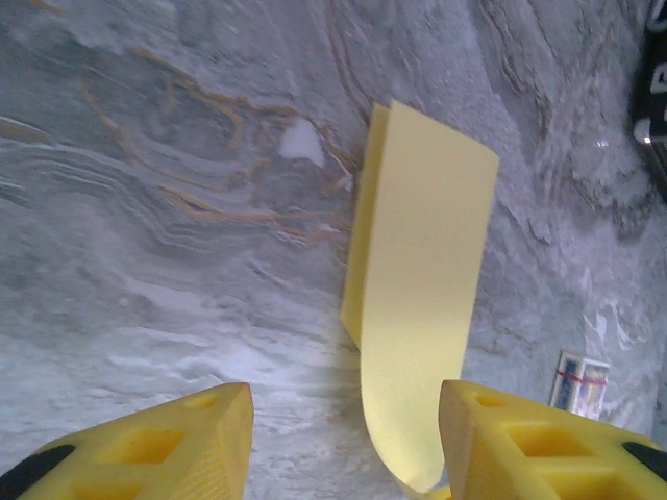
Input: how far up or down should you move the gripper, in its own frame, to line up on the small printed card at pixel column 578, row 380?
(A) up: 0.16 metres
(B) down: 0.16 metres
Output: B
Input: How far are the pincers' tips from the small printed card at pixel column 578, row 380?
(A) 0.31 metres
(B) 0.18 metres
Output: A
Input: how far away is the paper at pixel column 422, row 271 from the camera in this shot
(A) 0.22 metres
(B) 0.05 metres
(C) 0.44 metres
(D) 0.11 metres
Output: A
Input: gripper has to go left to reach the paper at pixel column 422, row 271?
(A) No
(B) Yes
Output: A
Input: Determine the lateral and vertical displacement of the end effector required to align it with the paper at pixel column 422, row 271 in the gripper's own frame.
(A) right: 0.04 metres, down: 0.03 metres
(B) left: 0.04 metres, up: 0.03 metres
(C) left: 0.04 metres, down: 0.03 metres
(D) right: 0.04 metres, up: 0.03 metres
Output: A
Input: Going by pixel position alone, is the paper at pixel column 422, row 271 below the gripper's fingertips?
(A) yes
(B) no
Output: B
